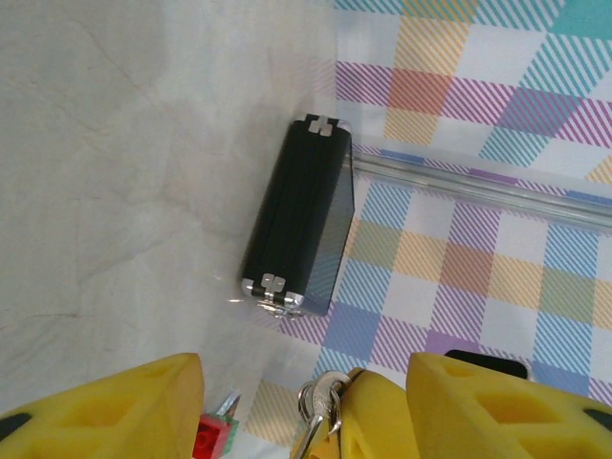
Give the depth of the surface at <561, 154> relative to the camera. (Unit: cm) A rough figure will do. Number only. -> 61
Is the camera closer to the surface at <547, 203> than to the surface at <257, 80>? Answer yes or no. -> No
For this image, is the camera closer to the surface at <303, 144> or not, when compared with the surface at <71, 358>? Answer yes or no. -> No
